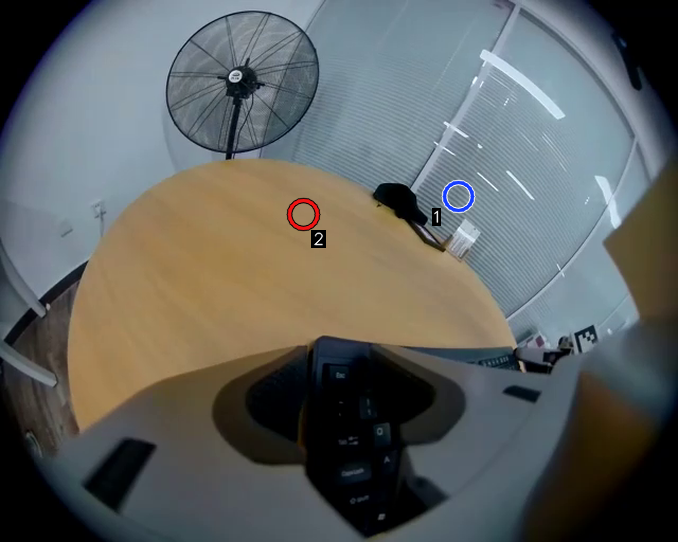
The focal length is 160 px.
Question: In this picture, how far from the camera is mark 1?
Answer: 661 mm

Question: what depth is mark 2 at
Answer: 258 mm

